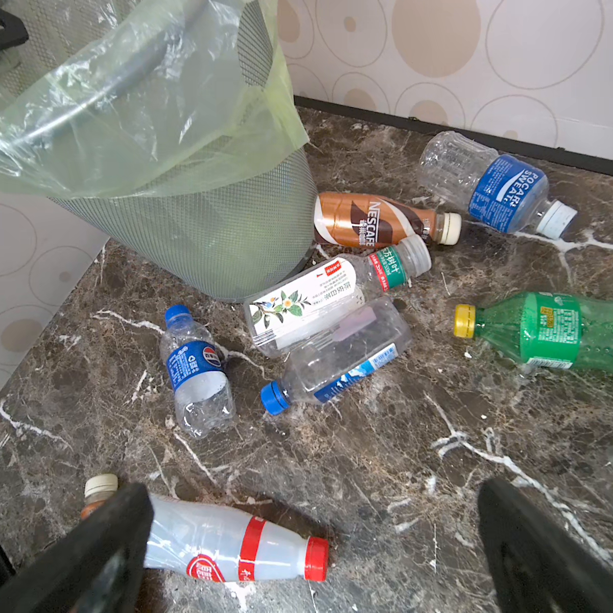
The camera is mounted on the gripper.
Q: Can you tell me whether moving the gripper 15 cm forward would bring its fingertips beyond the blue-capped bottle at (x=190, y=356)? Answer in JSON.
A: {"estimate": false}
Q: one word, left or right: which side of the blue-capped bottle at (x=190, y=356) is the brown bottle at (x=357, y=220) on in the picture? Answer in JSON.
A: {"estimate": "right"}
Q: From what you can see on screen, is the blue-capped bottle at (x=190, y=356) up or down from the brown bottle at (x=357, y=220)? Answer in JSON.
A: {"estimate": "down"}
